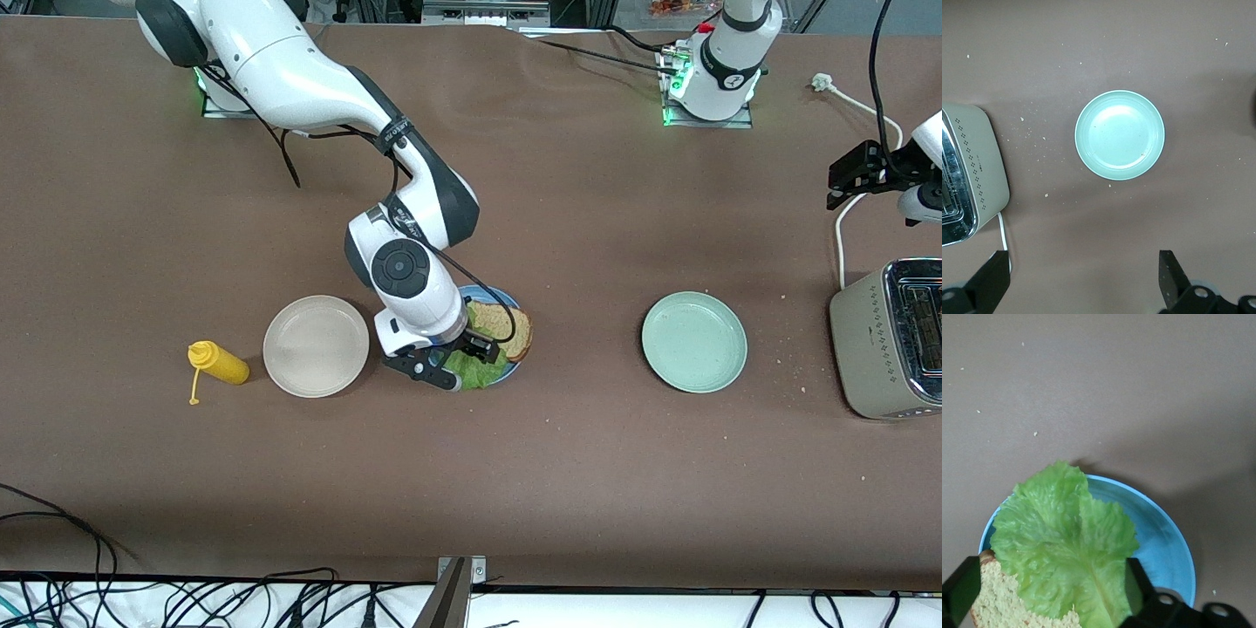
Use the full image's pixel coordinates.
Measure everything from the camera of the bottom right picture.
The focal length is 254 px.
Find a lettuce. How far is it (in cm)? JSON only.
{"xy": [1064, 543], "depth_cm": 16.2}
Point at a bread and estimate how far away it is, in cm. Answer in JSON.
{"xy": [1008, 602], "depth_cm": 20.8}
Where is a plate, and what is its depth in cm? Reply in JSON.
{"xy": [1166, 543], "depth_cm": 22.0}
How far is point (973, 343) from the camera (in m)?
0.23
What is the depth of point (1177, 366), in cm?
20.6
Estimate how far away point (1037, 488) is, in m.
0.17
